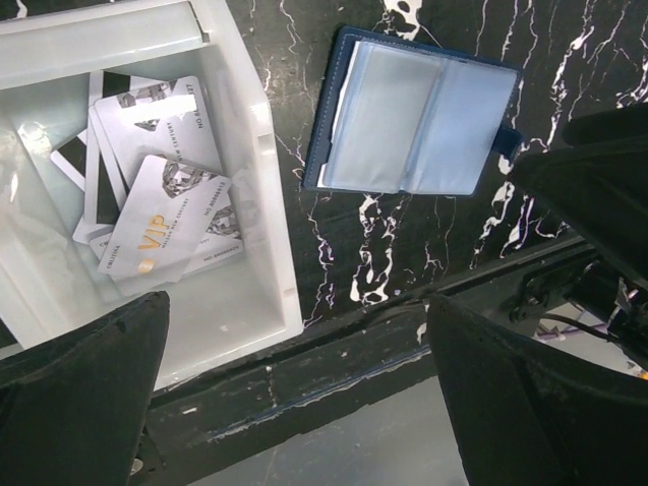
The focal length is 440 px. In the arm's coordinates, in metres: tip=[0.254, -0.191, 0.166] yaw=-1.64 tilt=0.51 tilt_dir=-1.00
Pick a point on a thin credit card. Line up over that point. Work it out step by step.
Thin credit card: pixel (176, 195)
Spot straight below the gripper: (200, 160)
Gap right in the picture ~ -0.018 m
Gap up in the picture ~ -0.017 m
Picture right, in the arm's axes = (cos(yaw), sin(yaw)) = (cos(-1.64), sin(-1.64)) = (-0.069, -0.998)
Picture up, in the arm's axes = (-sin(yaw), cos(yaw)) = (0.998, -0.069)
Move = gap right * picture right + gap up * picture up = -0.018 * (-0.069, -0.998) + (-0.017) * (0.998, -0.069) = (-0.016, 0.019) m
Goal = tip + move = (0.254, -0.191) + (-0.016, 0.019) = (0.238, -0.172) m
Distance to move = sqrt((-0.016)**2 + 0.019**2) = 0.025 m
Lined up to begin with (within 0.02 m)? 0.025 >= 0.02, so no
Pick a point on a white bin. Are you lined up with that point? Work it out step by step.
White bin: pixel (0, 202)
Spot straight below the gripper: (200, 160)
Gap right in the picture ~ -0.089 m
Gap up in the picture ~ 0.021 m, ignoring height (the point only appears below the landing spot because of the viewpoint)
Picture right, in the arm's axes = (cos(yaw), sin(yaw)) = (cos(-1.64), sin(-1.64)) = (-0.069, -0.998)
Picture up, in the arm's axes = (-sin(yaw), cos(yaw)) = (0.998, -0.069)
Move = gap right * picture right + gap up * picture up = -0.089 * (-0.069, -0.998) + 0.021 * (0.998, -0.069) = (0.027, 0.087) m
Goal = tip + move = (0.254, -0.191) + (0.027, 0.087) = (0.281, -0.104) m
Distance to move = sqrt(0.027**2 + 0.087**2) = 0.091 m
Lined up (within 0.02 m)? 0.091 >= 0.02, so no
